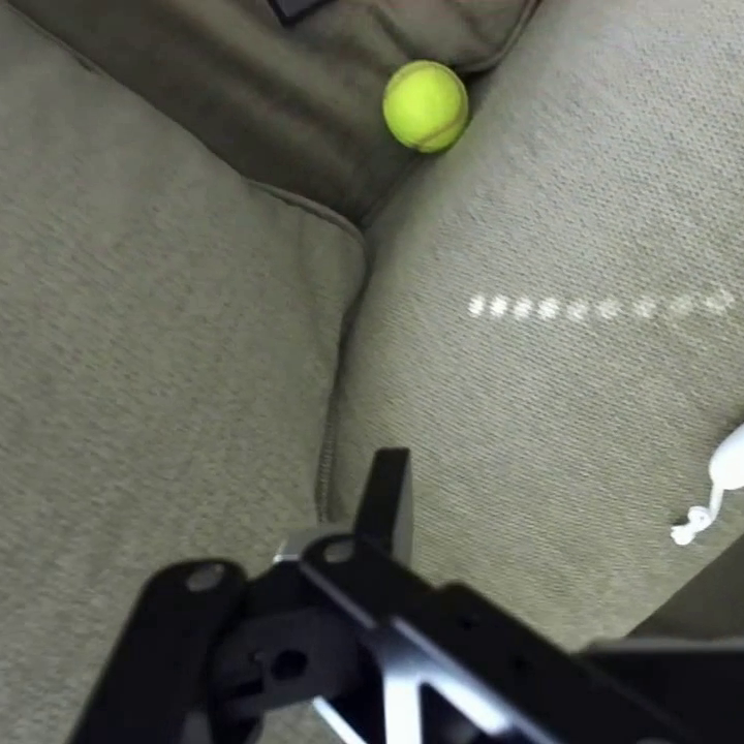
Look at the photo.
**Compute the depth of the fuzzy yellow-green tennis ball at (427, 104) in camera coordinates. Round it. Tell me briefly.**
The z-distance from the camera to the fuzzy yellow-green tennis ball at (427, 104) is 54 centimetres.

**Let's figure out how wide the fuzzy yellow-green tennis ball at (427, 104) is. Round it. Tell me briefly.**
Measured across, the fuzzy yellow-green tennis ball at (427, 104) comes to 6 centimetres.

